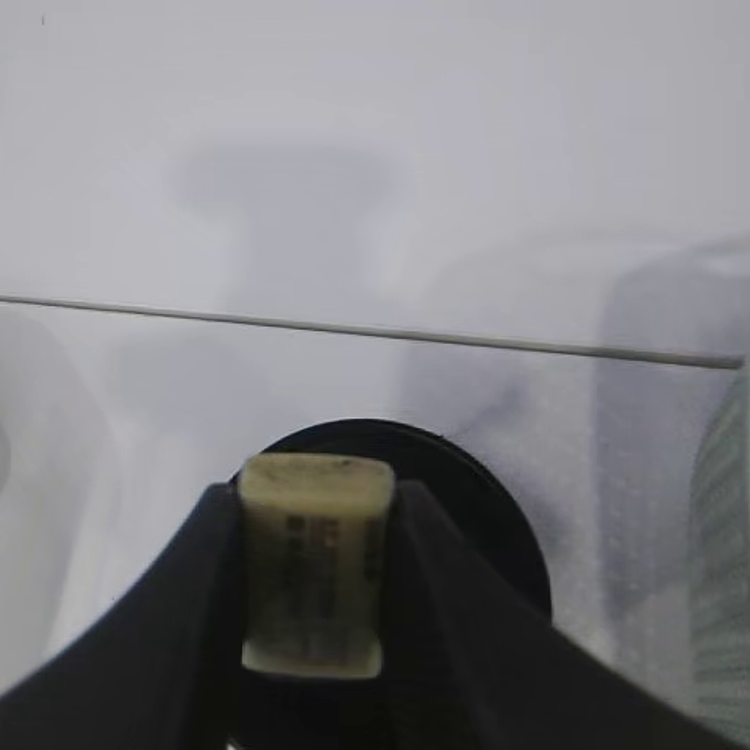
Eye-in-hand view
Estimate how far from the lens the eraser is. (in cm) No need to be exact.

11 centimeters

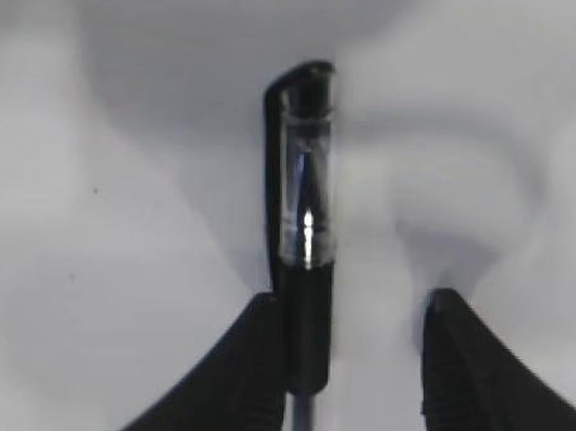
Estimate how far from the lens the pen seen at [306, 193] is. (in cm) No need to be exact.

10 centimeters

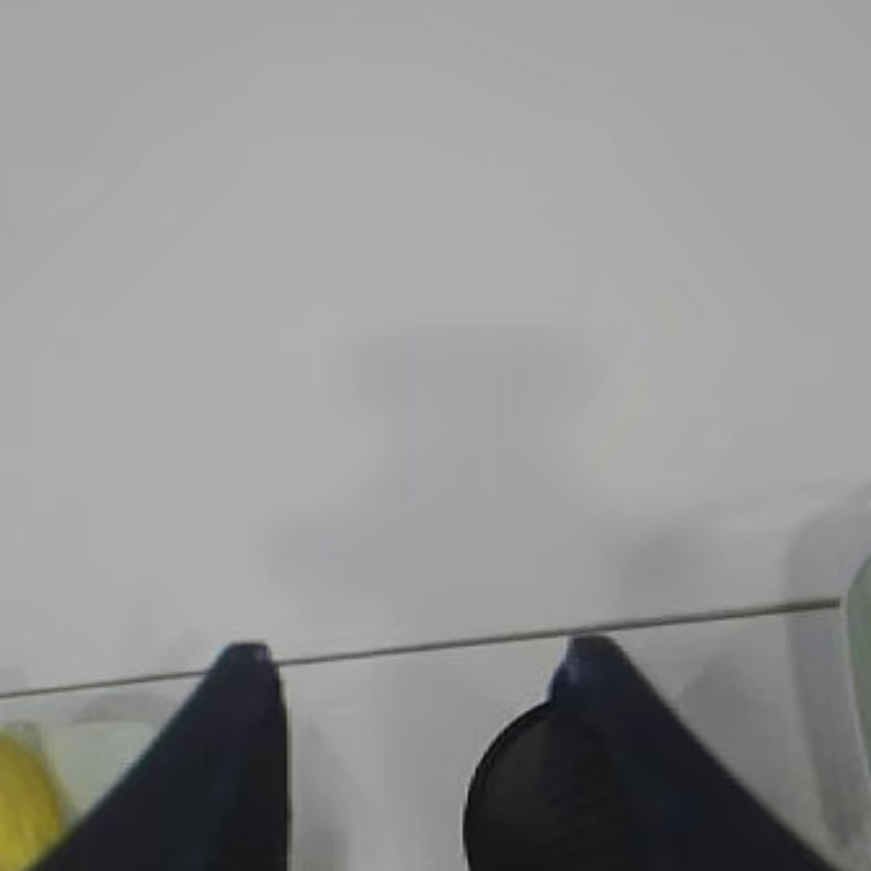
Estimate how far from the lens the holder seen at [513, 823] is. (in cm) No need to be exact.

44 centimeters

